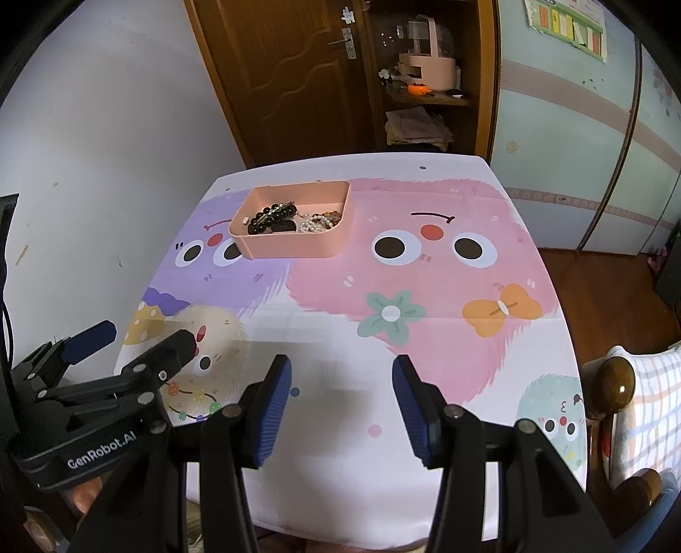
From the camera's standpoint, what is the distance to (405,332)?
27.4 cm

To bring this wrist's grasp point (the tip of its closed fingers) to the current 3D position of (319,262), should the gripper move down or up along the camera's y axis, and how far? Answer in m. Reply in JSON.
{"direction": "up", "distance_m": 0.078}

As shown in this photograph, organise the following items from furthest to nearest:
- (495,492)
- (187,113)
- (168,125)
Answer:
(187,113) → (168,125) → (495,492)

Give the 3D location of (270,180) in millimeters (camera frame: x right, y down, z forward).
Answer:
(-155, -249, 520)

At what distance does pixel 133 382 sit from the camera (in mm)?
76

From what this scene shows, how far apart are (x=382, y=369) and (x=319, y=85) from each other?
57.94 inches

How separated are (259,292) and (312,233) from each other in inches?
4.18

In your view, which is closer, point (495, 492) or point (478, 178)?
point (495, 492)

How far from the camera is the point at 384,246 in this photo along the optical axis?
0.351 meters

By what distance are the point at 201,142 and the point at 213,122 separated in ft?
0.606

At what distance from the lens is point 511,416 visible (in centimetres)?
19.8

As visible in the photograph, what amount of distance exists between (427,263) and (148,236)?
3.346 ft

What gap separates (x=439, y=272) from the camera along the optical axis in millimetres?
313

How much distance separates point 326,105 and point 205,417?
5.013ft

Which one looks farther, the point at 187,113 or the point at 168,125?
the point at 187,113

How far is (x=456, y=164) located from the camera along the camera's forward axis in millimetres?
462

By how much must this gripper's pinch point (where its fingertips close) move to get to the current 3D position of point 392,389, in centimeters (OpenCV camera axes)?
(4.9, 5.8, 11.2)

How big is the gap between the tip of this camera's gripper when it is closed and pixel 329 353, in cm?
14.8

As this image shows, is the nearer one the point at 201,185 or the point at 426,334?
the point at 426,334

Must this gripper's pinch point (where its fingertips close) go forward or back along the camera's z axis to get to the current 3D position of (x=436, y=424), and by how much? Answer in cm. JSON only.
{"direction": "back", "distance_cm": 6.0}

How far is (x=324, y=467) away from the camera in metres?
0.205

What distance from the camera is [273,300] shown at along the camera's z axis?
0.327m

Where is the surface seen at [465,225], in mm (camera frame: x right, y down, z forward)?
(189, -103, 355)

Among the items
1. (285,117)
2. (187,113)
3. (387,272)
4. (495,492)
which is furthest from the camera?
(285,117)

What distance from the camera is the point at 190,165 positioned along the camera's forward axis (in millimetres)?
1007

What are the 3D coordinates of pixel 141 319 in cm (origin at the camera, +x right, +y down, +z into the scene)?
(-34.2, 4.5, 34.9)

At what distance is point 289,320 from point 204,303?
0.476ft
